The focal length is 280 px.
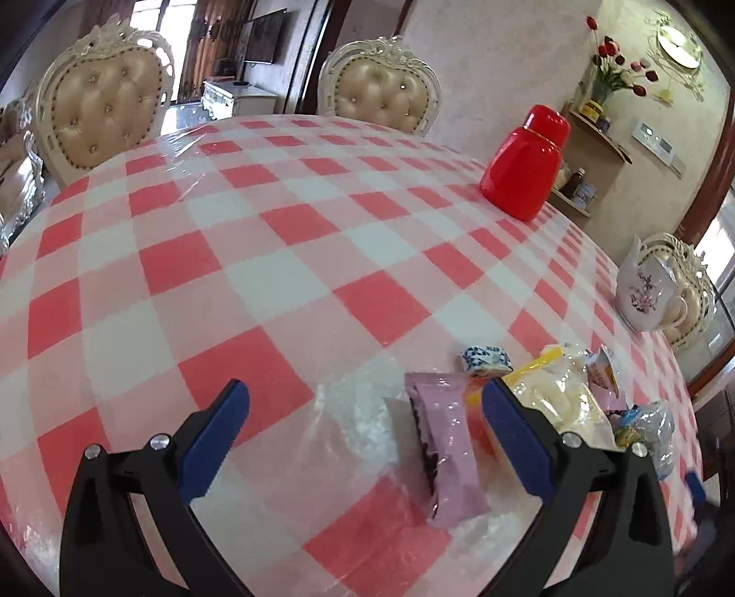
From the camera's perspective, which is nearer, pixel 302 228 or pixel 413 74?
pixel 302 228

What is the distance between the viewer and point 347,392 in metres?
0.151

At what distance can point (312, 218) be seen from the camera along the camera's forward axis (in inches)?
10.06

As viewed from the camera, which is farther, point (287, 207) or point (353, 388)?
point (287, 207)

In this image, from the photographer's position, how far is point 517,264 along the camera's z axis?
336 mm

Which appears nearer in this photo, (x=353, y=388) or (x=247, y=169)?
(x=353, y=388)

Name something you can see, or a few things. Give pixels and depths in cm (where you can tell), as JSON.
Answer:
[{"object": "small blue-and-white wrapped sweet", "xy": [486, 358], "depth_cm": 18.0}, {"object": "pink packet", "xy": [453, 441], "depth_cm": 12.5}, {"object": "white teapot", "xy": [646, 294]}, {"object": "whole worktop", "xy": [276, 257], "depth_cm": 20.6}, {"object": "red jug", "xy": [524, 172], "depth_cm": 41.8}]

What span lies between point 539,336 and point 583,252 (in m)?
0.490

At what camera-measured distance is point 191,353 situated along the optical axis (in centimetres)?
13.4

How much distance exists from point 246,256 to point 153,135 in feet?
3.094

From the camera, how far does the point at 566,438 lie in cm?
6.4

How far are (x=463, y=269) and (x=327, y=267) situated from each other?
5.67 inches

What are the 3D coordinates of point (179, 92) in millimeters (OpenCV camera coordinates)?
(-2906, -3256, 2744)

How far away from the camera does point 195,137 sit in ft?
1.102

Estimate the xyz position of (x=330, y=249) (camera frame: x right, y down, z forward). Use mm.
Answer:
(-30, -44, 231)

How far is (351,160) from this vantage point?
0.398m

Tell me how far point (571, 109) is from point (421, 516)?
4.377 feet

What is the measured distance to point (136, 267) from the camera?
6.11 inches
